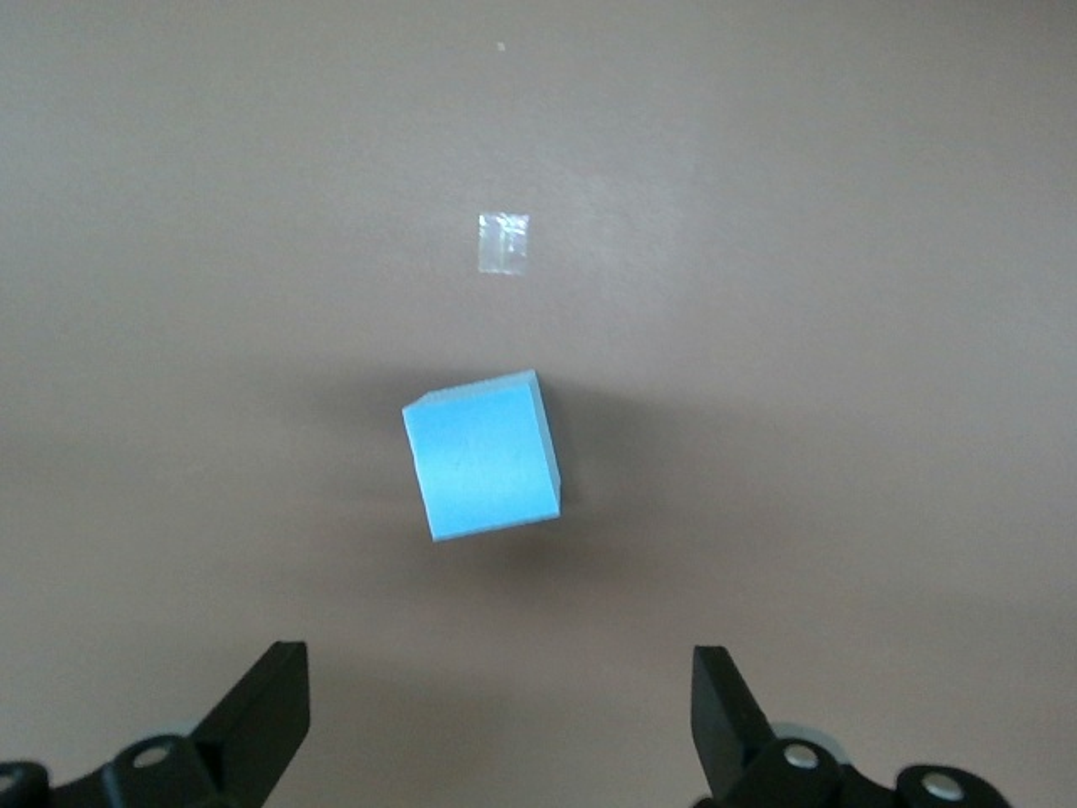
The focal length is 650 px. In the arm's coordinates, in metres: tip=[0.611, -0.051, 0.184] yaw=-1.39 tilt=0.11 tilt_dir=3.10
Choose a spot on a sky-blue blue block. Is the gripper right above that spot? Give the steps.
Sky-blue blue block: pixel (488, 472)
Spot straight below the gripper: (527, 493)
Offset right in the image ≈ -0.017 m
Offset up in the image ≈ 0.010 m
Image right, in the arm's axes = (cos(yaw), sin(yaw)) = (cos(-1.39), sin(-1.39)) = (0.180, -0.984)
Image up, in the arm's axes = (-sin(yaw), cos(yaw)) = (0.984, 0.180)
Move = offset right × image right + offset up × image up = -0.017 × (0.180, -0.984) + 0.010 × (0.984, 0.180) = (0.007, 0.019) m
Target = tip + move = (0.611, -0.051) + (0.007, 0.019) = (0.618, -0.032) m
Distance to move = √(0.007² + 0.019²) = 0.02025 m
Lined up (within 0.02 m)? 0.02025 ≥ 0.02, so no
